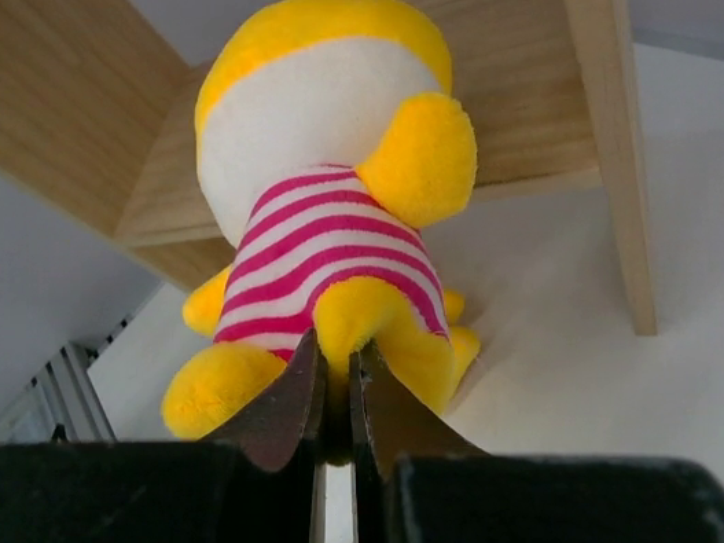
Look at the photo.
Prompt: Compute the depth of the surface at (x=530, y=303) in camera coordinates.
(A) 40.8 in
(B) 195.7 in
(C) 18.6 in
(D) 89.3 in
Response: C

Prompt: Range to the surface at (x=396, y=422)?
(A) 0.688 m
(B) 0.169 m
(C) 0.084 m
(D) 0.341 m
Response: C

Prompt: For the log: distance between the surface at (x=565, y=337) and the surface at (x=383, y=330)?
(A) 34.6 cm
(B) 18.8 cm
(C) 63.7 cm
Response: A

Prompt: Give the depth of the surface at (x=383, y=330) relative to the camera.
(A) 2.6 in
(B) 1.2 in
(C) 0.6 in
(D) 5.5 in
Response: D

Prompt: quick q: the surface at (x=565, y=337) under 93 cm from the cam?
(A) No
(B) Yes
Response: B

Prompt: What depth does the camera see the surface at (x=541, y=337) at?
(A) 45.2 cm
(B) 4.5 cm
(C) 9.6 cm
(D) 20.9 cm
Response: A

